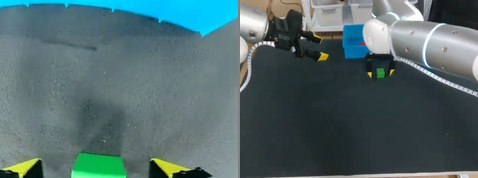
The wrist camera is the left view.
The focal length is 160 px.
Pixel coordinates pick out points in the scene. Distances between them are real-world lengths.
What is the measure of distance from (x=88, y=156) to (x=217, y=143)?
0.326 ft

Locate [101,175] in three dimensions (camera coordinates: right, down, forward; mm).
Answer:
(-8, 43, 70)

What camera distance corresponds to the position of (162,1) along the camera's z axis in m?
0.08

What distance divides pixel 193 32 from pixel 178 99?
5.2 centimetres

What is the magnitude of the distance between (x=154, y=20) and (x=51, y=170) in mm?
127

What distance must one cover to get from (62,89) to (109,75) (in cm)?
3.1

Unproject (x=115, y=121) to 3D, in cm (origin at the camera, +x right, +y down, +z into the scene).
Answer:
(-0.2, 2.0, 9.9)

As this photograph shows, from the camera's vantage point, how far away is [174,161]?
101mm

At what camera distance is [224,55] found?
0.351 ft

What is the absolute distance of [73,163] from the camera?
9.6cm

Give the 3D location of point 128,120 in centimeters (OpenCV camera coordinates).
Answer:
(0.6, 2.0, 9.9)

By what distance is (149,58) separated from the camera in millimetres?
102

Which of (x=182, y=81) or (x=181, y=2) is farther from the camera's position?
(x=182, y=81)

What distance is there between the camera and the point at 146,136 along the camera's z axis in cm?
10.0

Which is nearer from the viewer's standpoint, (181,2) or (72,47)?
(181,2)

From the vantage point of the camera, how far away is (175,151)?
101mm

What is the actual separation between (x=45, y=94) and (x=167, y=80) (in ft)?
0.26

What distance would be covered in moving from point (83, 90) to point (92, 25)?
4.4 cm

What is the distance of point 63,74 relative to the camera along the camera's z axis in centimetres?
9.7

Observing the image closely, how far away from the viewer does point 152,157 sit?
9.9 cm
